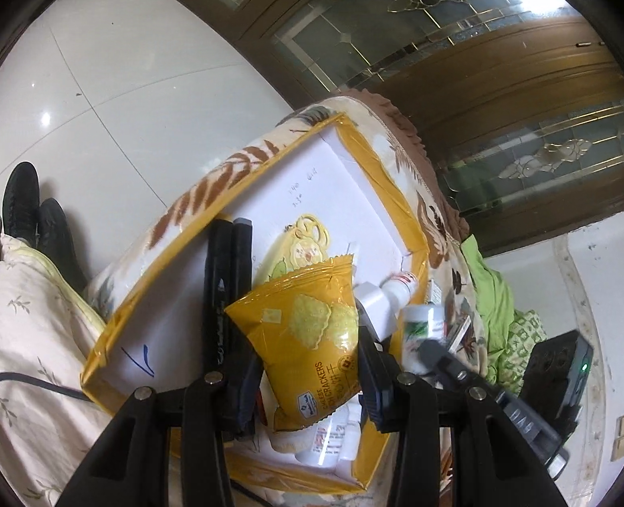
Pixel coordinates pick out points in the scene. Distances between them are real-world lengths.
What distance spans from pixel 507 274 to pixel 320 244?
1293mm

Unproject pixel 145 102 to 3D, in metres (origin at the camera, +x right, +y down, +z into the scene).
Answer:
(-0.500, -0.466, 0.516)

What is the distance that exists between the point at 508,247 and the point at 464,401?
1336 millimetres

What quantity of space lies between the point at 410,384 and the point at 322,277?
2.33 inches

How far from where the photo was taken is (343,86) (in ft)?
2.90

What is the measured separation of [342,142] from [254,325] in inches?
9.39

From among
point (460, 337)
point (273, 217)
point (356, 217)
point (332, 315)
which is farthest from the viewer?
point (460, 337)

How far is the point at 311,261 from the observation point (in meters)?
0.18

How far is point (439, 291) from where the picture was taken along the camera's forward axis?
33.9 cm

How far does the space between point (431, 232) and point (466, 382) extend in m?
0.35

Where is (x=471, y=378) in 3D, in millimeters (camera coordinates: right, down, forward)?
(106, 81, 122)

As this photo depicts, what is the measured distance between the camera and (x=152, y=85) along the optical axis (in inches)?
21.17

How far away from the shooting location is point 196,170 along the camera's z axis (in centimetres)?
61.1

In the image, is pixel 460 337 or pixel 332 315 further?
pixel 460 337

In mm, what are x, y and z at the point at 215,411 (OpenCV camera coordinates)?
(-30, 48, 61)

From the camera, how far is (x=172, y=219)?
159 millimetres

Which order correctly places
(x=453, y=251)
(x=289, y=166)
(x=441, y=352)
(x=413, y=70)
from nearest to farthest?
1. (x=441, y=352)
2. (x=289, y=166)
3. (x=453, y=251)
4. (x=413, y=70)

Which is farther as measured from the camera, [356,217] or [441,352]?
[356,217]

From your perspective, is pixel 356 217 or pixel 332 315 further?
pixel 356 217

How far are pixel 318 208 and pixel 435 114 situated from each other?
91.3cm

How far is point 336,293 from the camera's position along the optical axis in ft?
0.35

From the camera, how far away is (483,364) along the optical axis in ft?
1.52

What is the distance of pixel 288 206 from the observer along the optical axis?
20.5 cm
